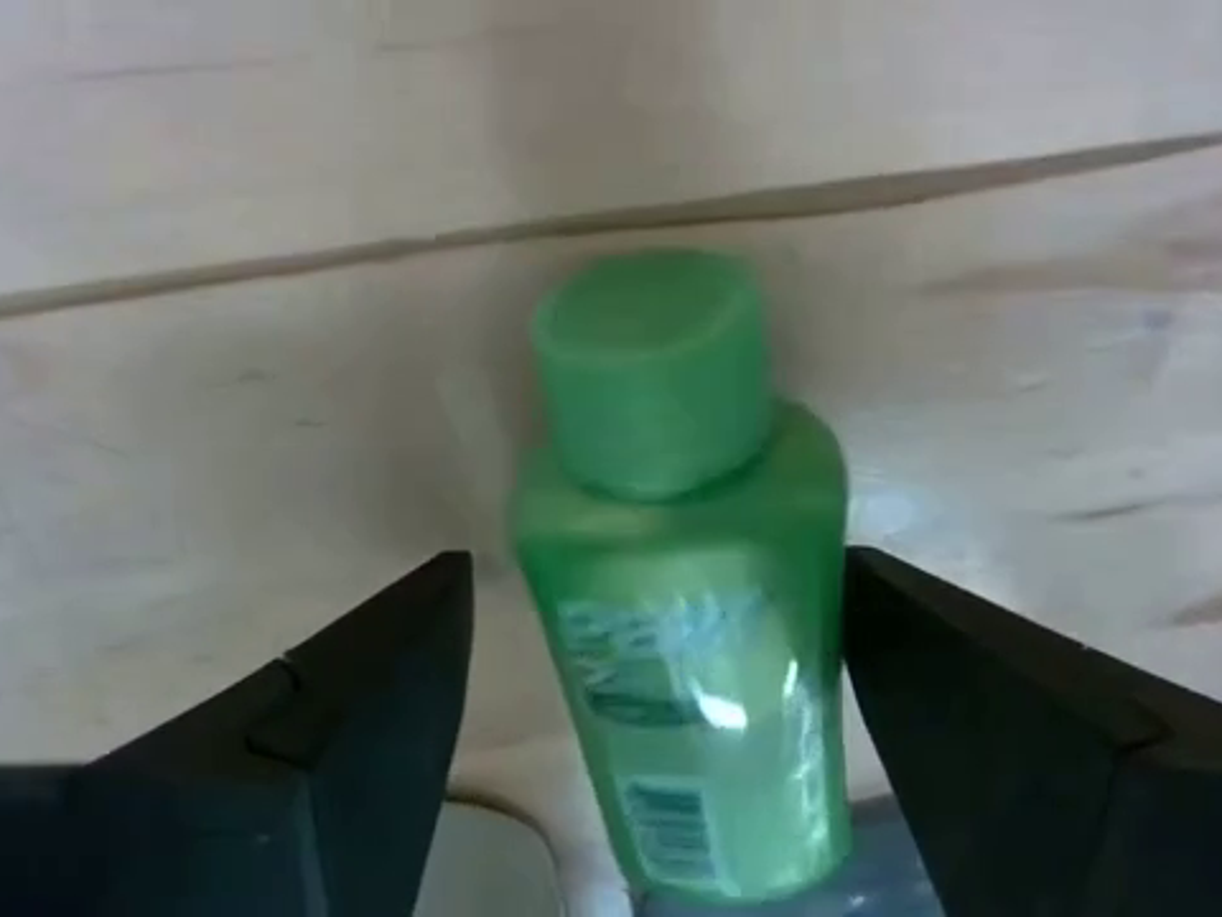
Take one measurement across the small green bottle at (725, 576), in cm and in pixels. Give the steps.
Physical size: about 3.4 cm
Edge pixels: (525, 578), (844, 575)
Size in the image = sqrt((844 - 525)^2 + (578 - 575)^2) = 319 px
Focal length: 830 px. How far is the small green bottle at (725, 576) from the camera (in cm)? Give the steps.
Distance = focal length * physical size / size in the image = 830 * 3.4 / 319 = 8.8 cm
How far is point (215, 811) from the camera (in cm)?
4.6
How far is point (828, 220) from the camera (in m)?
0.09
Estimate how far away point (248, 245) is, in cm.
8.5
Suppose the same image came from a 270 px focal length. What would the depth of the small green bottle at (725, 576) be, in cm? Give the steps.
Distance = focal length * physical size / size in the image = 270 * 3.4 / 319 = 2.9 cm
